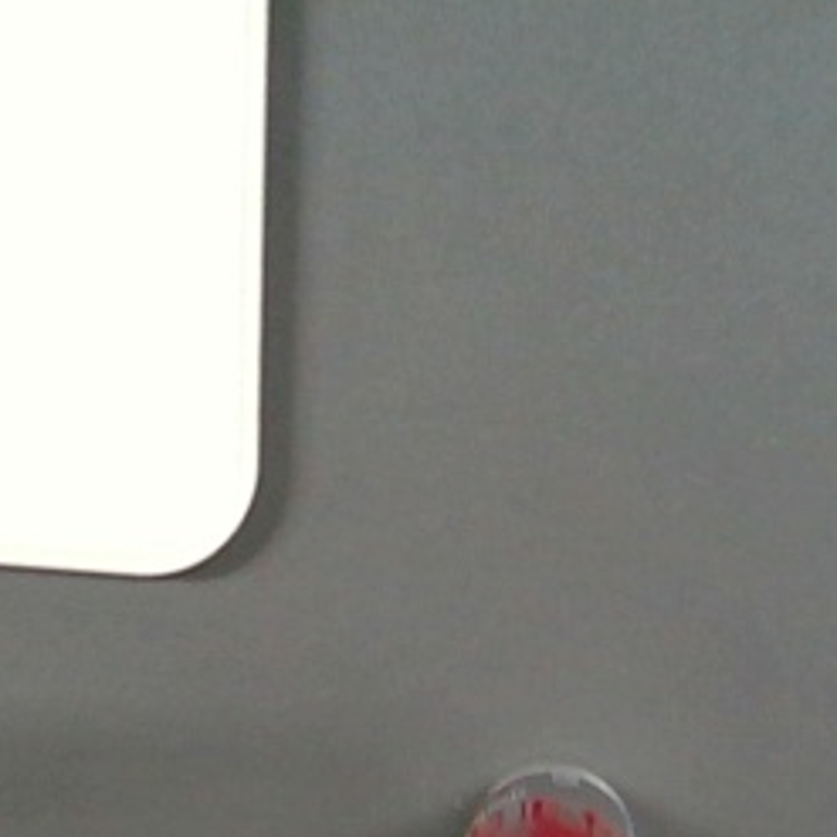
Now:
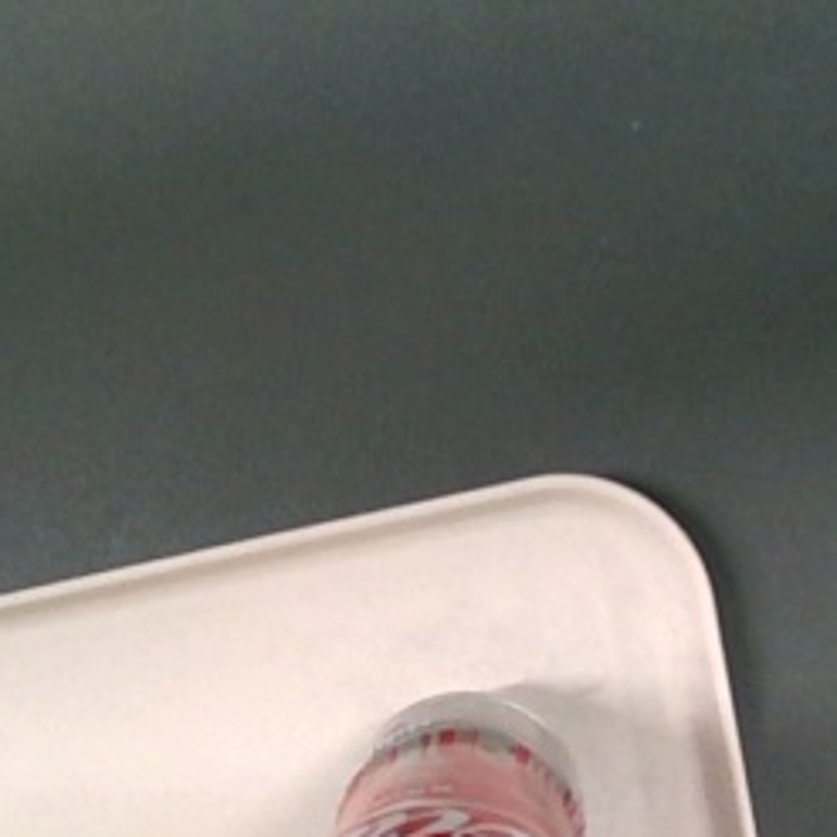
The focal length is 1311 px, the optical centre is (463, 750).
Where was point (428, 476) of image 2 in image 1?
out of view
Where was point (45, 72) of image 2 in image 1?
out of view
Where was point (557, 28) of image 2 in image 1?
out of view
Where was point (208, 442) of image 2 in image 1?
out of view
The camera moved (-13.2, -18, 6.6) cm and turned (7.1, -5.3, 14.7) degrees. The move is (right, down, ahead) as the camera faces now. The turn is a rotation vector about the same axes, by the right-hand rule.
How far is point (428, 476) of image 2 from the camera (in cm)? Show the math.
Match in image 1: out of view, so can't triangulate
Depth ≈ 30.6 cm
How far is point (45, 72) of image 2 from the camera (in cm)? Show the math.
Match in image 1: out of view, so can't triangulate
Depth ≈ 30.1 cm
